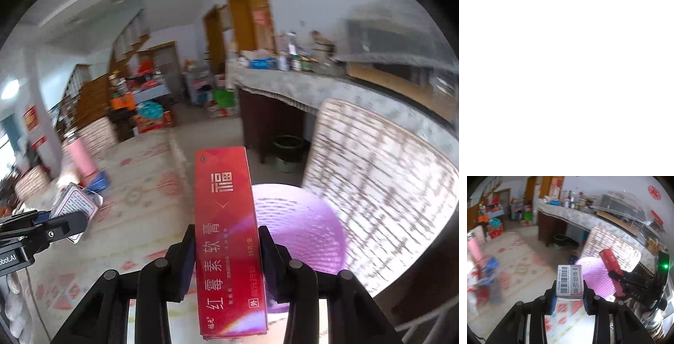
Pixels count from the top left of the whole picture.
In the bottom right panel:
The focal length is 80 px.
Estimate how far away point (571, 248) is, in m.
1.711
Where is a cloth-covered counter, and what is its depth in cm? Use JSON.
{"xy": [570, 218], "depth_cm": 93.3}
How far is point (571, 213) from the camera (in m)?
0.874
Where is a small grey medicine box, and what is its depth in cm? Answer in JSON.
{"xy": [569, 281], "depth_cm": 10.0}
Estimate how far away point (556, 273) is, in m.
0.302
